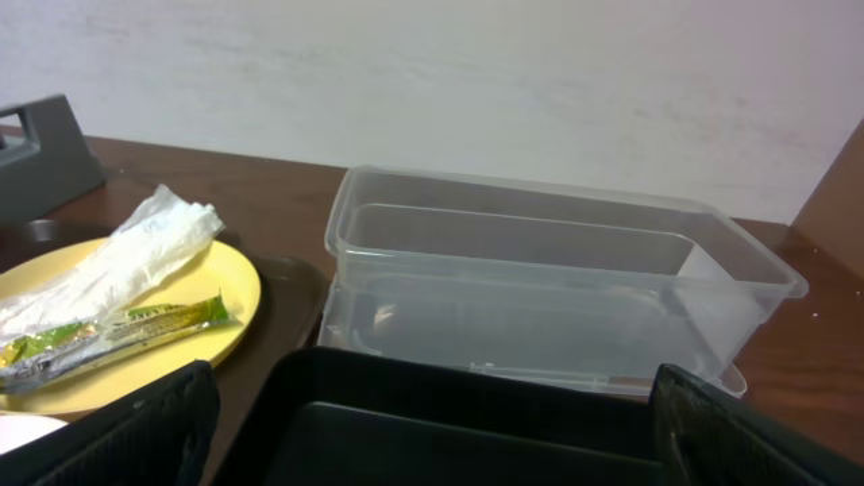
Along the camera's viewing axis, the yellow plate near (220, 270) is 36.3 centimetres out.
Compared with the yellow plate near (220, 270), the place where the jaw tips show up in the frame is lower.
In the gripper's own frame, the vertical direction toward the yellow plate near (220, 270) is down.
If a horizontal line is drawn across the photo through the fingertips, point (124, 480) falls below it.
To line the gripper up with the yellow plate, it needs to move 17.4 centimetres to the left.
